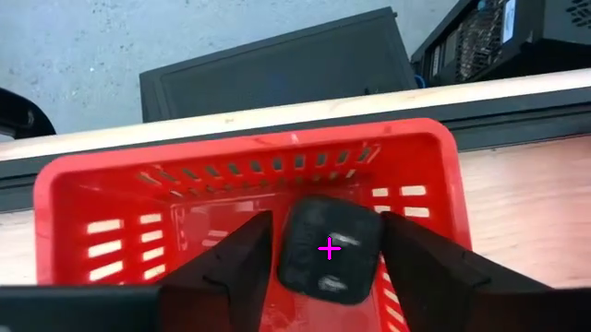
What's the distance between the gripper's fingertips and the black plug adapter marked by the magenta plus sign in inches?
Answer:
about 0.8 inches
